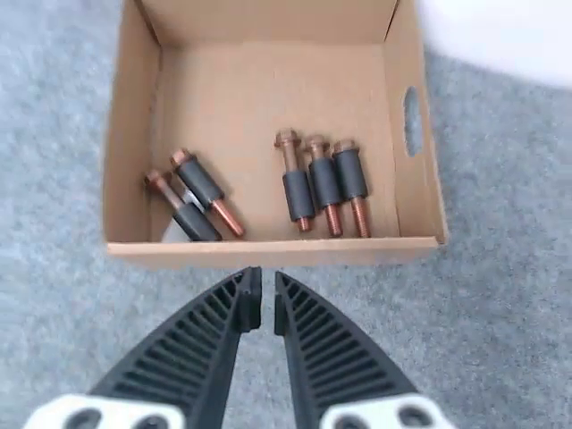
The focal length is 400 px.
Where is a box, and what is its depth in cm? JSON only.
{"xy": [215, 73], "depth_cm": 32.3}
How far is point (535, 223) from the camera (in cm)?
29.9
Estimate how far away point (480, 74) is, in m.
0.332
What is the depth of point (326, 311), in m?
0.111
